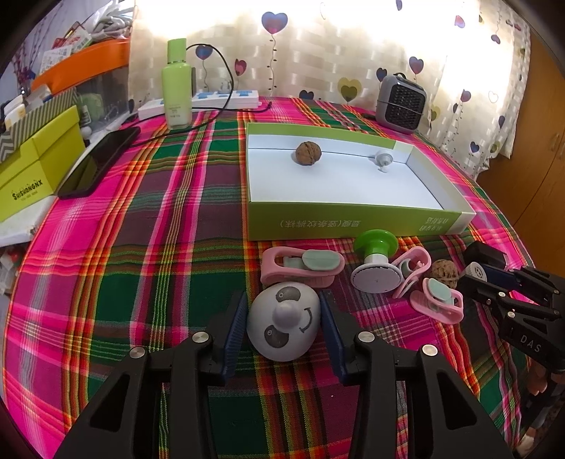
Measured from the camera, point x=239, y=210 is 17 cm away.
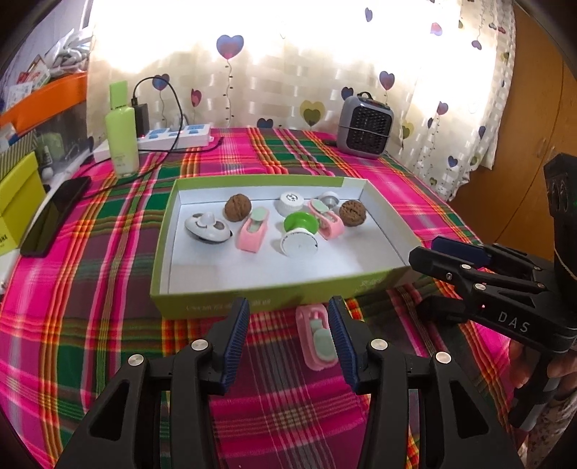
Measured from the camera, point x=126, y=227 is 20 cm away.
